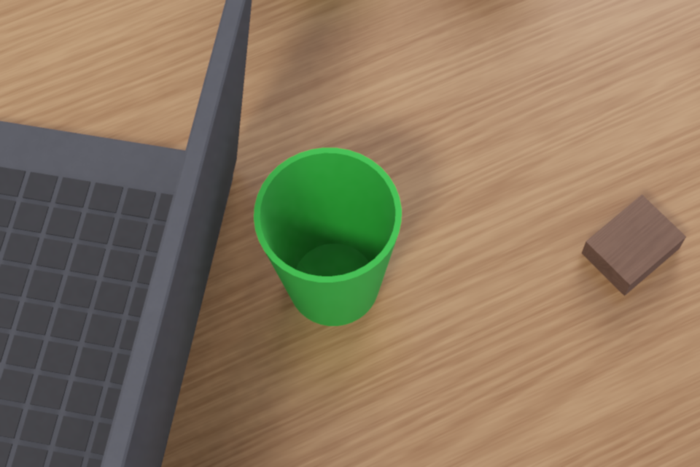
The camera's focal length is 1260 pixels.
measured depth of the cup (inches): 27.2
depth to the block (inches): 26.9
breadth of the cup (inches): 2.8
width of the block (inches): 1.8
